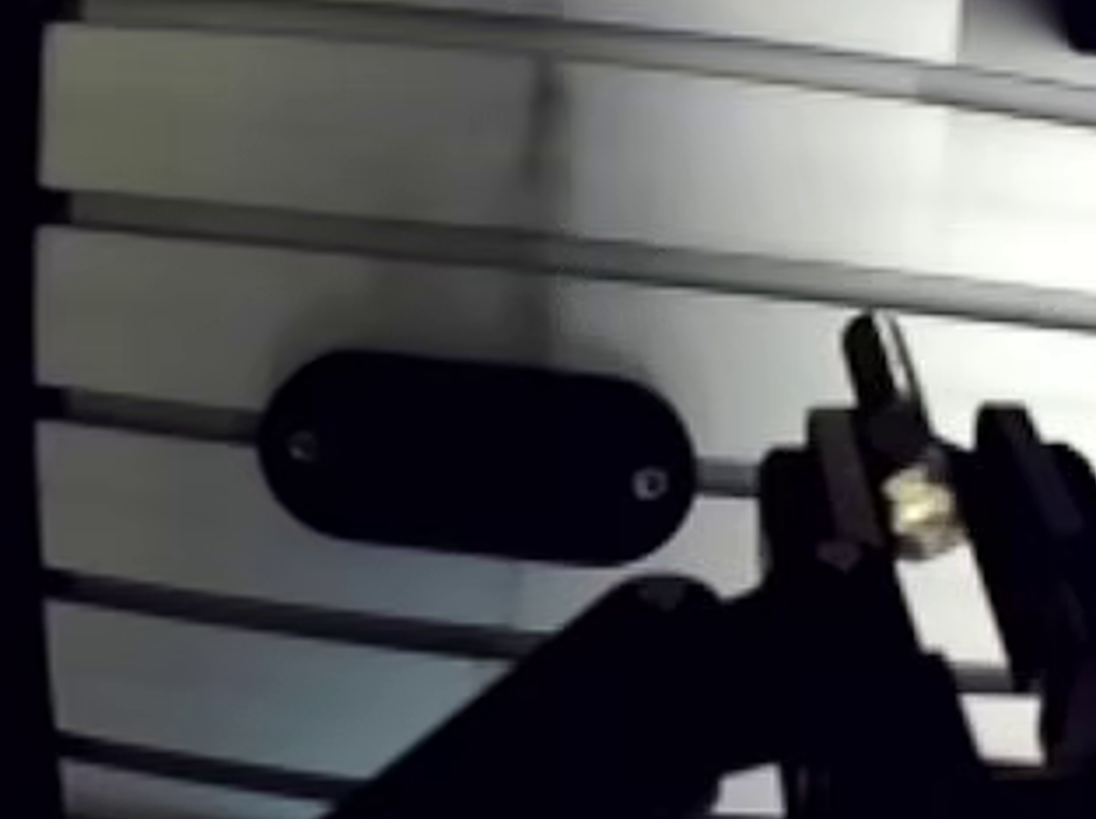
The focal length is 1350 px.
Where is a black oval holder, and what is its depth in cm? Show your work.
Position in the image: (474, 456)
Endpoints: (257, 434), (696, 481)
Apparent span = √((696 - 257)² + (481 - 434)²) = 442 px
Physical span ≈ 10.5 cm
Distance = focal length × physical span / apparent span = 1350 × 10.5 / 442 = 32.1 cm
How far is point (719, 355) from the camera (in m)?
0.320
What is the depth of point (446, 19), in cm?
30.5
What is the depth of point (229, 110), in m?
0.301
